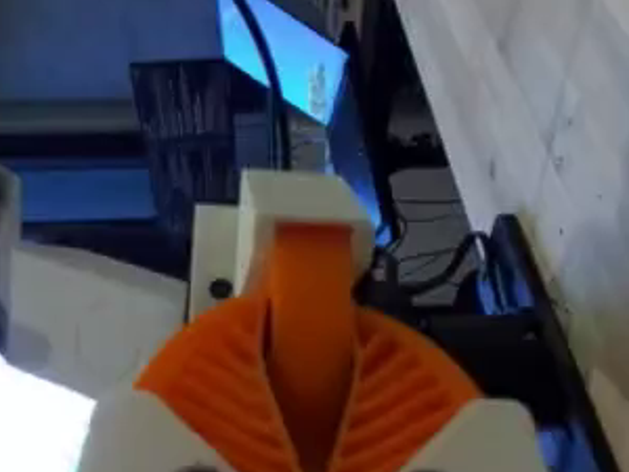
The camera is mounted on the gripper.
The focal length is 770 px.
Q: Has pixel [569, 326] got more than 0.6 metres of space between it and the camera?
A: no
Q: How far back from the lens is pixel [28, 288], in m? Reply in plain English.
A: 0.3 metres.
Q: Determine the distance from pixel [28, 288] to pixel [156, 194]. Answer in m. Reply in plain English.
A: Around 2.1 metres, point to point.
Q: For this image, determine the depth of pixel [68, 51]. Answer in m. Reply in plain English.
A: Its depth is about 3.6 metres.
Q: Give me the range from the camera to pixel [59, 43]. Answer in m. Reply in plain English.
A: Depth: 3.6 metres.
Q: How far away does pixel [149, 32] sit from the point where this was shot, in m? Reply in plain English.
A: I'd say 3.6 metres.
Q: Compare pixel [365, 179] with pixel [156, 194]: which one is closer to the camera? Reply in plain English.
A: I'd say pixel [365, 179].
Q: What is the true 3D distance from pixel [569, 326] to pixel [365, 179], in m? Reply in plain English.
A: I'd say 0.7 metres.
